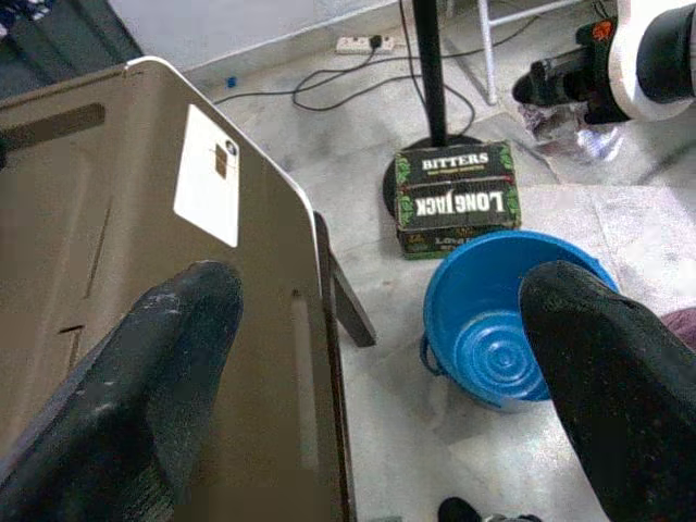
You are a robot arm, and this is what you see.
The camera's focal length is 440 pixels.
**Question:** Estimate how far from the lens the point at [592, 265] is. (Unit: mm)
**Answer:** Approx. 636 mm.

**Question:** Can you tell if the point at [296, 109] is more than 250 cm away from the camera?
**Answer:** No.

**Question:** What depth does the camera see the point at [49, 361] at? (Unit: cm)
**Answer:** Approx. 19.4 cm.

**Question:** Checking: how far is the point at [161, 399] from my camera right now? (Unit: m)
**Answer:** Approx. 0.063 m.

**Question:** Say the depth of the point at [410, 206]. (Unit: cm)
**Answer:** Approx. 85.6 cm.

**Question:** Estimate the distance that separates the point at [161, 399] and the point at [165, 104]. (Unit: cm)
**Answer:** Approx. 25.5 cm.

